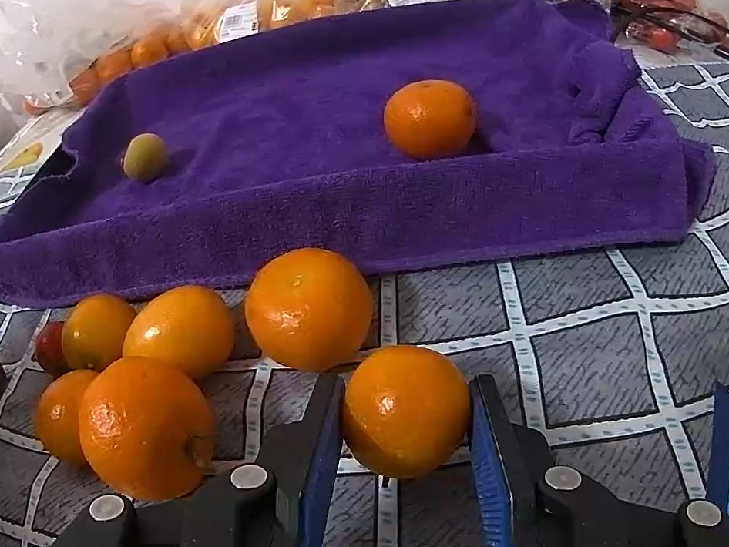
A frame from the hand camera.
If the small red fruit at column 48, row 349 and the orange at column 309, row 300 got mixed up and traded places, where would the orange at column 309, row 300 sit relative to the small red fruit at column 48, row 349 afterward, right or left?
left
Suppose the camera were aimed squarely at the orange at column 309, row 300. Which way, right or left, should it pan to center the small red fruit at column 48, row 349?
left
